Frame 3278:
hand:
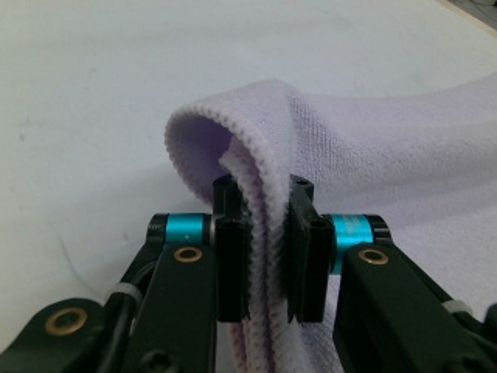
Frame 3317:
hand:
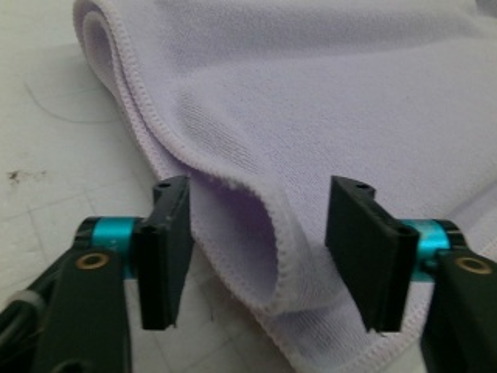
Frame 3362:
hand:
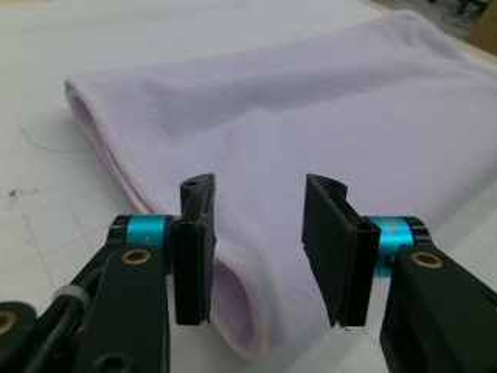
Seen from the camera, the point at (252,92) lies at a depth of 23.0 cm.
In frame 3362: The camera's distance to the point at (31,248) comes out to 14.2 cm.
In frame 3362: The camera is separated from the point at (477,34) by 239.2 cm.
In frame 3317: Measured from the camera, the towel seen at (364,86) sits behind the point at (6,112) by 5.7 cm.
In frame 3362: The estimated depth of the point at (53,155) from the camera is 18.2 cm.
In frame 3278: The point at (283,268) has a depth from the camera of 9.1 cm.
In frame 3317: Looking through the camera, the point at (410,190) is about 15.2 cm away.
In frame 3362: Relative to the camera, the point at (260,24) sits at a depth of 36.9 cm.
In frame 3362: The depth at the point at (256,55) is 26.6 cm.
